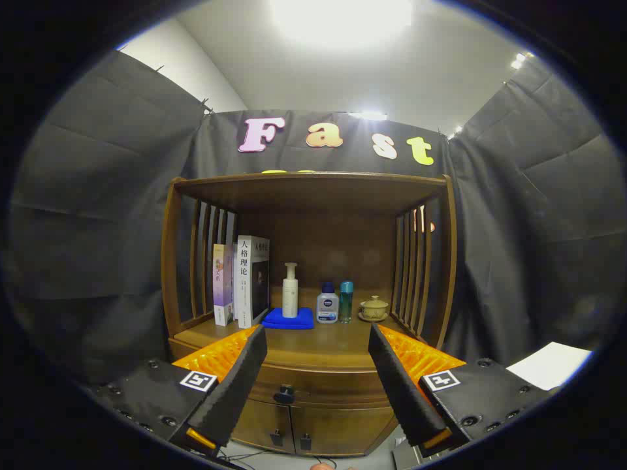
In this image, which is closer: the drawer at pixel 317,380 or the spot at pixel 226,274?
(a) the drawer at pixel 317,380 (b) the spot at pixel 226,274
(a)
Please tell me the depth of the lidded cup at pixel 374,308 as seen from the camera.
(a) 53.9 cm (b) 102.9 cm (c) 196.2 cm
(a)
The spot at pixel 291,177 is how far from the camera?
(a) 107.2 cm (b) 62.9 cm (c) 182.8 cm (d) 36.9 cm
(d)
What's the z-distance of the spot at pixel 401,264 from the camera?
(a) 27.5 cm (b) 59.7 cm (c) 129.3 cm (d) 12.7 cm
(b)
Determine whether the spot at pixel 462,117 or the spot at pixel 443,239 is closer to the camera.
(a) the spot at pixel 443,239 (b) the spot at pixel 462,117
(a)
At what distance from the camera does the spot at pixel 468,226 appear?
(a) 53.7 cm (b) 29.7 cm (c) 97.1 cm
(c)
Say the depth of the spot at pixel 359,235.
(a) 67.1 cm (b) 43.1 cm (c) 104.3 cm
(a)
